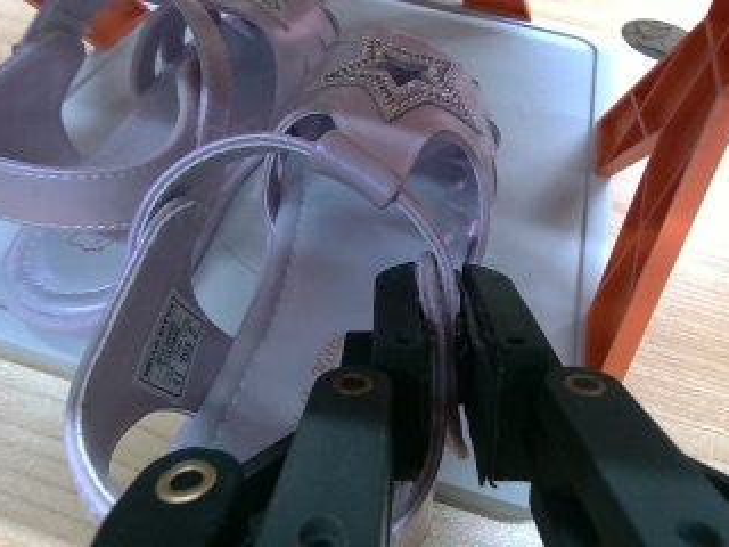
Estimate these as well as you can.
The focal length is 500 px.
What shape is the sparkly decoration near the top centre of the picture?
a star

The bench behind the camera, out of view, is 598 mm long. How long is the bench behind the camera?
The bench behind the camera is 598 mm long.

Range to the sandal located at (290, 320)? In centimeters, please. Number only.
13.6

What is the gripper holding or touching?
a sandal's strap

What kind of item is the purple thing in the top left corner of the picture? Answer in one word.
sandal

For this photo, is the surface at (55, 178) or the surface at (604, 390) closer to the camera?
surface at (604, 390)

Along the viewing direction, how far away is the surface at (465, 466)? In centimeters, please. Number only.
13.2

